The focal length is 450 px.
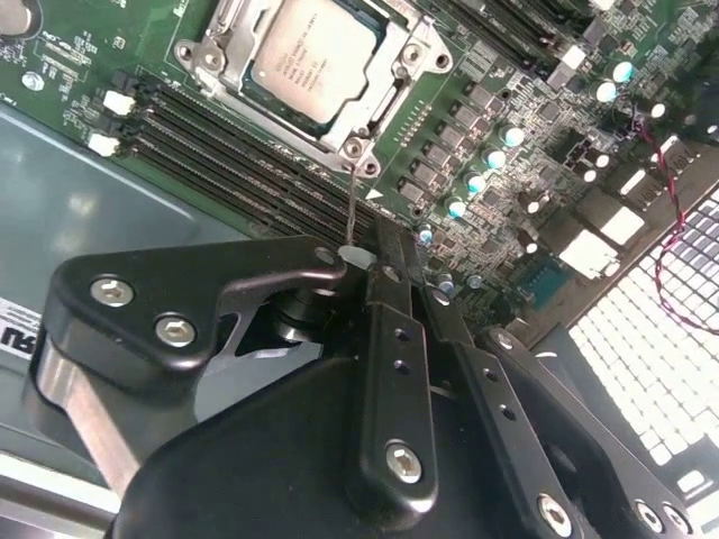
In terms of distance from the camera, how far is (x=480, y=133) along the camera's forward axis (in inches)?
8.18

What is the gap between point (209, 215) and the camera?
227 millimetres

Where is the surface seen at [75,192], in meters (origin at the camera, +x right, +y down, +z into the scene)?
(-0.137, -0.036, 0.214)

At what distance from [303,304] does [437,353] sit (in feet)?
0.111

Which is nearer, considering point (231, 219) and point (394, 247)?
point (394, 247)

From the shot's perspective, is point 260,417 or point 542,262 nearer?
point 260,417

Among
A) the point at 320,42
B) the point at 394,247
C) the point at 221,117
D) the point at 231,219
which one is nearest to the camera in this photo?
the point at 394,247

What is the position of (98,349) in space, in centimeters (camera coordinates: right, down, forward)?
(-3.9, 1.2, 6.6)

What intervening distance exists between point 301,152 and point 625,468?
17.6 centimetres

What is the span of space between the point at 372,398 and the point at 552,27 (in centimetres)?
18.1

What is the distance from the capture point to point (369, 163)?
215mm

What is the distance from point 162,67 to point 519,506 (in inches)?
8.29

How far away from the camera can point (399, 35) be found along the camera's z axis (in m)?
0.183

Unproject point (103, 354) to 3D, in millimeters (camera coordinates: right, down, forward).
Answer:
(-38, 13, 66)

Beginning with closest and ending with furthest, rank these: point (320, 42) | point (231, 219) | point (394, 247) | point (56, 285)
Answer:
point (56, 285) < point (394, 247) < point (320, 42) < point (231, 219)

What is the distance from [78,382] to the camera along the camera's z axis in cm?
6.9

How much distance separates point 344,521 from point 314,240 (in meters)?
0.070

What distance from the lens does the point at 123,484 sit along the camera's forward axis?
63mm

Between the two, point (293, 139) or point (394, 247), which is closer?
point (394, 247)

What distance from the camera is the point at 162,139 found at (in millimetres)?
206

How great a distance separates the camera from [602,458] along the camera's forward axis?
0.286 ft

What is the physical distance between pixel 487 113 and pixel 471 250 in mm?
71

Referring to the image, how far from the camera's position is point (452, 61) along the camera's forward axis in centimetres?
19.2
